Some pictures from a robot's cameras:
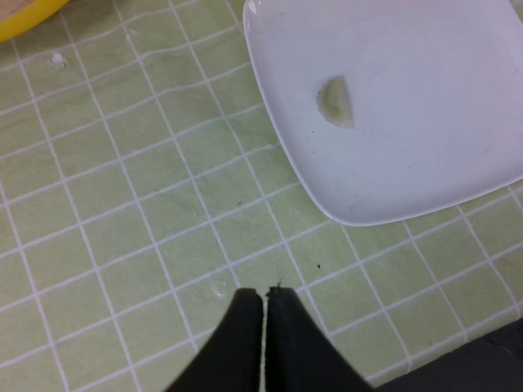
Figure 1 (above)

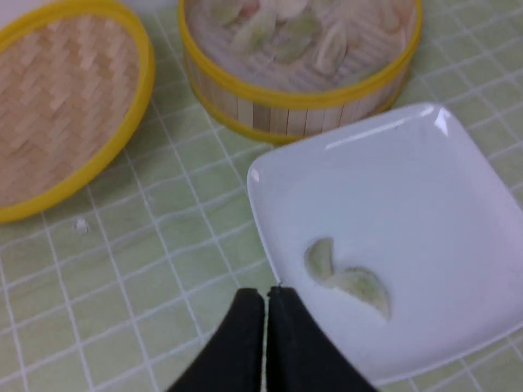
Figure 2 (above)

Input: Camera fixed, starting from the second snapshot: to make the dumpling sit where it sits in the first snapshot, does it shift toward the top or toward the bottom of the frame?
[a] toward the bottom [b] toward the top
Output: [b] toward the top
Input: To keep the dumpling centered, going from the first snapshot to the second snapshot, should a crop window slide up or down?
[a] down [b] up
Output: [a] down
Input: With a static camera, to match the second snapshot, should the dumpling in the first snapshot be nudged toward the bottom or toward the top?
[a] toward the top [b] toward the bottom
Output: [b] toward the bottom
